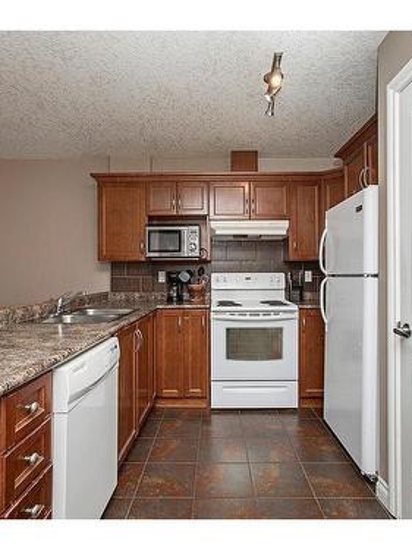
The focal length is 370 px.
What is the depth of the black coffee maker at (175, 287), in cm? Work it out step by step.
Endpoints: (175, 271), (175, 303)
Actual span ≈ 33.5 cm
Span in pixels = 303 - 271 = 32 px
Depth = focal length × actual span / span in pixels = 370 × 33.5 / 32 = 387.3 cm
